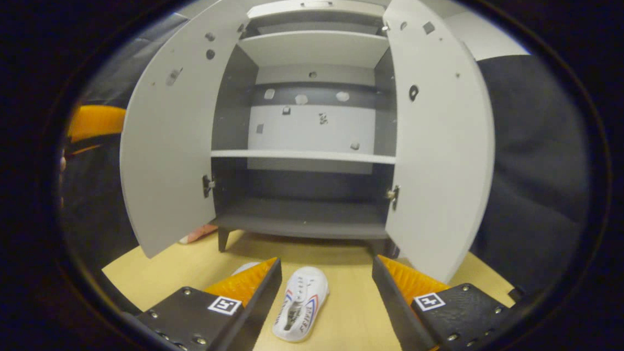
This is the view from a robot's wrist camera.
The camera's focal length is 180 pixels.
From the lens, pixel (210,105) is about 364 millimeters away.
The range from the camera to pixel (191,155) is 323 millimeters.
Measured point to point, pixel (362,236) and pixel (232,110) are 571 millimeters apart.
